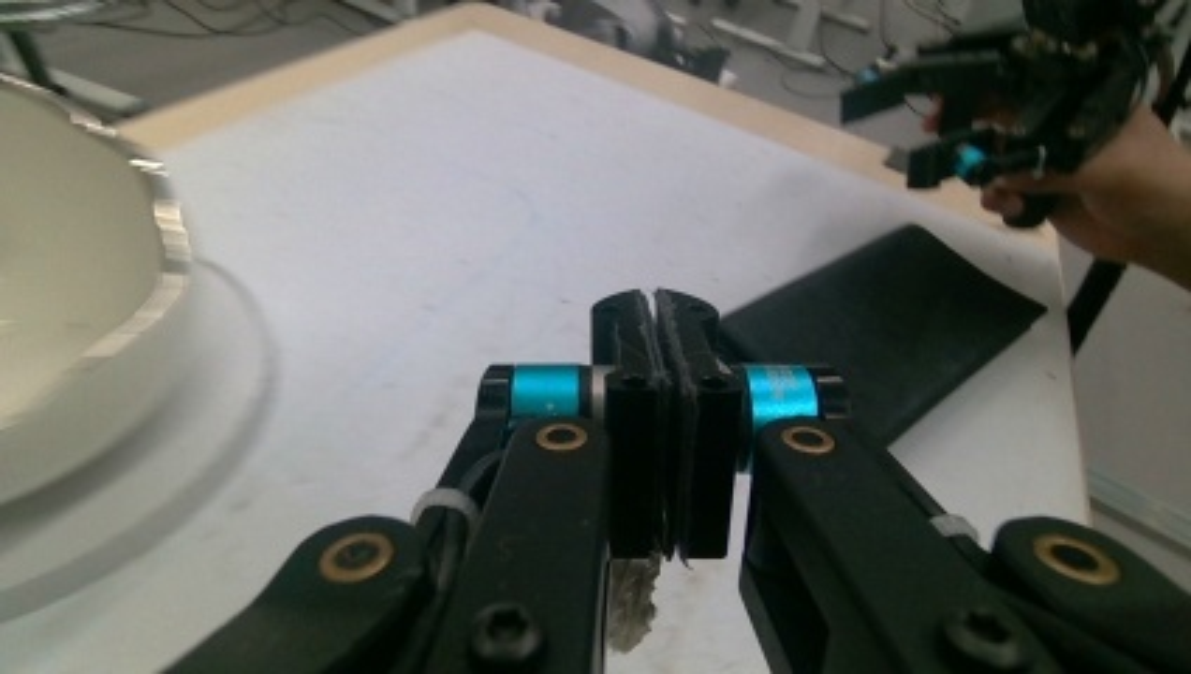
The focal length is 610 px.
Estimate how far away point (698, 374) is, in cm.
8.8
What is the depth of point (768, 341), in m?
0.288
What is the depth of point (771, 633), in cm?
7.6
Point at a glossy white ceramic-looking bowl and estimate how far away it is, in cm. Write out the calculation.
Position in the image: (94, 231)
Edge pixels: (95, 122), (95, 459)
Span in pixels = 459 - 122 = 337 px
True span ≈ 10.9 cm
Depth = focal length × true span / span in pixels = 610 × 10.9 / 337 = 19.7 cm
